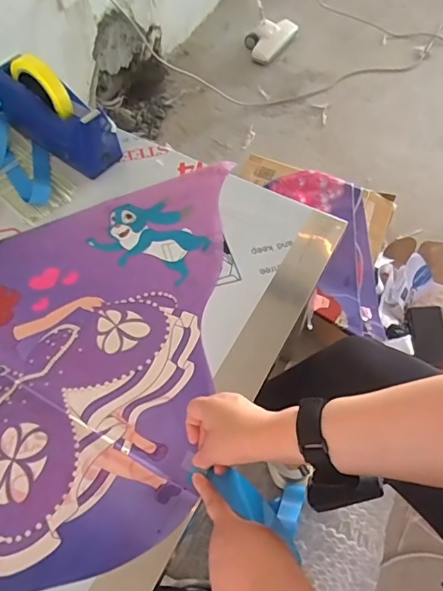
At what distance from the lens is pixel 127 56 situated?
139.6cm

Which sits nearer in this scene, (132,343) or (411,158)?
(132,343)

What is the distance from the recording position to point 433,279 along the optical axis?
1.14 m

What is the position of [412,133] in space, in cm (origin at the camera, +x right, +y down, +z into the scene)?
(58.2, -49.2, 144.7)

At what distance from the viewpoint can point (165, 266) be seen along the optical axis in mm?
676

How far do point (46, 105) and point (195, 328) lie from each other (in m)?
0.40

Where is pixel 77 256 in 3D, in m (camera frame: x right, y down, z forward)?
(-0.202, -0.055, 0.678)

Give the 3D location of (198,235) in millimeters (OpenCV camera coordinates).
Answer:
(-33, -87, 699)

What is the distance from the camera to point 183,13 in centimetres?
170.6

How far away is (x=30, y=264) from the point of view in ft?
2.20

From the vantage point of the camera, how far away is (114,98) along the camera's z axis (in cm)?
151.3

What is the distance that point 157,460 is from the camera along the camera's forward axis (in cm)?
53.4

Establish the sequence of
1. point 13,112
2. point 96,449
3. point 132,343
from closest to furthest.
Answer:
point 96,449 → point 132,343 → point 13,112

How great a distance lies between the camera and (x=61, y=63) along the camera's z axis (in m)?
1.16

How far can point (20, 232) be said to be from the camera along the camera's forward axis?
0.70 meters

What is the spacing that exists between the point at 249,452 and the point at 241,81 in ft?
4.59

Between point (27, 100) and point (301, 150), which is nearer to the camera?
point (27, 100)

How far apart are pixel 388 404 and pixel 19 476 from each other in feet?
1.32

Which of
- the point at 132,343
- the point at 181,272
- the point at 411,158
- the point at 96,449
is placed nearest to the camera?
the point at 96,449

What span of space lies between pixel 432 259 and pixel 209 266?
28.44 inches

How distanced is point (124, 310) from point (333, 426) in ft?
1.11

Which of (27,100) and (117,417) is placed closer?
(117,417)

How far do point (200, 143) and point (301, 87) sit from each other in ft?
1.30
